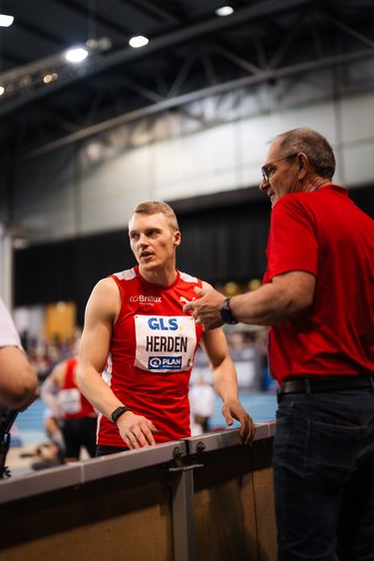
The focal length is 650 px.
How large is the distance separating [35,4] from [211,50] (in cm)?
466

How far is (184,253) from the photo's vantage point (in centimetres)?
1724

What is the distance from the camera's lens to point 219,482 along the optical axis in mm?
2203

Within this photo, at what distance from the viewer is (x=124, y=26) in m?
14.2

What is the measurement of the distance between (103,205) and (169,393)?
16371mm

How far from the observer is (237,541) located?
224 centimetres

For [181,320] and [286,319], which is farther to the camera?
[181,320]

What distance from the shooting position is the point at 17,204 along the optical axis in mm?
20595

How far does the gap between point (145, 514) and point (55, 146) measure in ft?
62.2

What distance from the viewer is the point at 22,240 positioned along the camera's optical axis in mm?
20026

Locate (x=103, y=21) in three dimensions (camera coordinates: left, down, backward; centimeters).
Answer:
(181, -558, -1395)

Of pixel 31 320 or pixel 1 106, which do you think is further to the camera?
pixel 31 320

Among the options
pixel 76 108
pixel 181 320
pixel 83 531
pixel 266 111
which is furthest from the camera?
pixel 76 108

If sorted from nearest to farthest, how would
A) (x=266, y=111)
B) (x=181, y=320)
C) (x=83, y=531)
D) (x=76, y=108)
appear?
(x=83, y=531) < (x=181, y=320) < (x=266, y=111) < (x=76, y=108)

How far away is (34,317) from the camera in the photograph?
71.9 feet

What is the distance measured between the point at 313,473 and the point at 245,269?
14.3 meters

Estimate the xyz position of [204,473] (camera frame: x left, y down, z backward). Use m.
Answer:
(-0.06, 0.64, -2.14)

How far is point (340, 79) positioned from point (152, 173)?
562cm

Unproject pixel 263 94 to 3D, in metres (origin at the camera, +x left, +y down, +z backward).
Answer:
(-1.88, -4.57, -15.89)

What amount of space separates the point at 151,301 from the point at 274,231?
104 cm

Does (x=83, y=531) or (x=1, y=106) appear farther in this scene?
(x=1, y=106)

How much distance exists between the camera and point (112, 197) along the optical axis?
61.0ft

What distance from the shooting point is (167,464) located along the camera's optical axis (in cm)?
198
